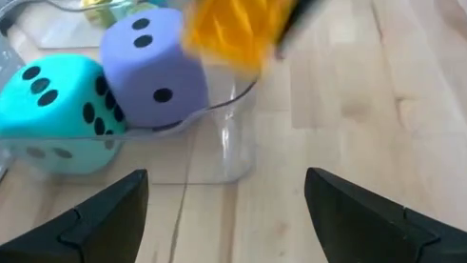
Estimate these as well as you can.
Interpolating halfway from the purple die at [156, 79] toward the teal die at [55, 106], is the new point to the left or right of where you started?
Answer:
left
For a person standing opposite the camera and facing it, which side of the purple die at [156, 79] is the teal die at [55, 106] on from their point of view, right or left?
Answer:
right
